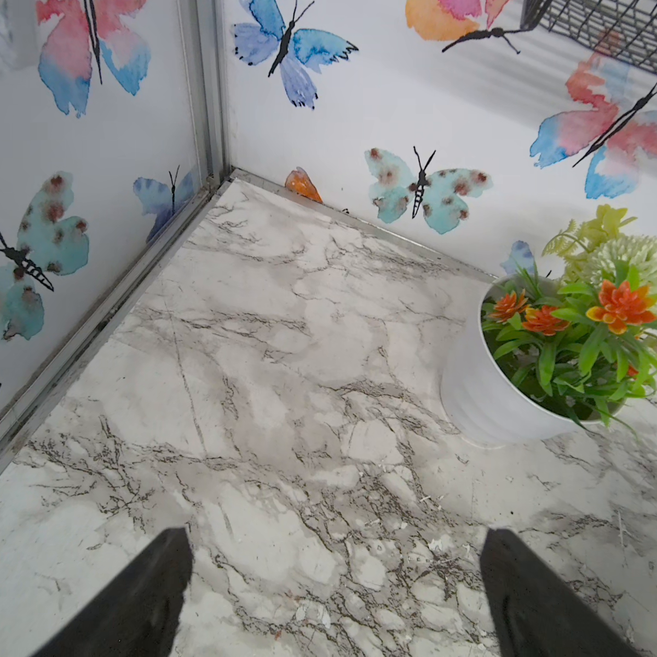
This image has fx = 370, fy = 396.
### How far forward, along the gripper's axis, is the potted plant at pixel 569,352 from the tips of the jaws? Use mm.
I'd say 155 mm.

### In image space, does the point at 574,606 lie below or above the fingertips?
In the photo, the point at 574,606 is below the fingertips.

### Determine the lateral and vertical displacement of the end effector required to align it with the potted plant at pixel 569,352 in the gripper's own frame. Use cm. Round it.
It's 16 cm to the right and 3 cm down.

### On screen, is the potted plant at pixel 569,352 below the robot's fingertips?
No.

